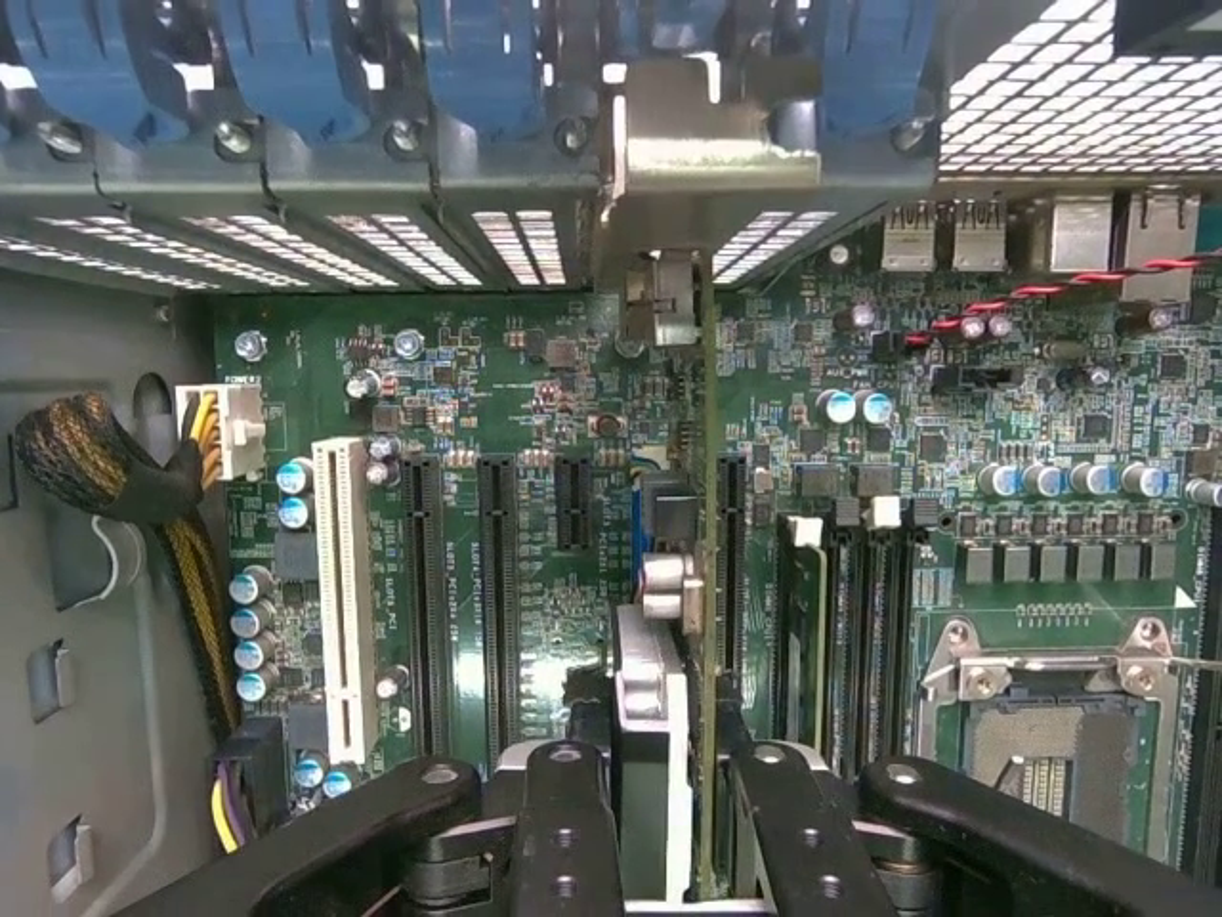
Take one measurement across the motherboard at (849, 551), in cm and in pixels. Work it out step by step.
True size ≈ 27.3 cm
Opposite edges: (230, 515), (1204, 573)
Size in the image = √((1204 − 230)² + (573 − 515)²) = 976 px
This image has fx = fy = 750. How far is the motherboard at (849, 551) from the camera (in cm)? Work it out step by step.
Depth = focal length × true size / size in the image = 750 × 27.3 / 976 = 21.0 cm
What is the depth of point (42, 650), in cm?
14.6
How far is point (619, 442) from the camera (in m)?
0.203
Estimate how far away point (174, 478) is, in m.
0.151
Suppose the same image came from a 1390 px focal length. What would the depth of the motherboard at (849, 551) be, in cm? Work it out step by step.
Depth = focal length × true size / size in the image = 1390 × 27.3 / 976 = 38.9 cm
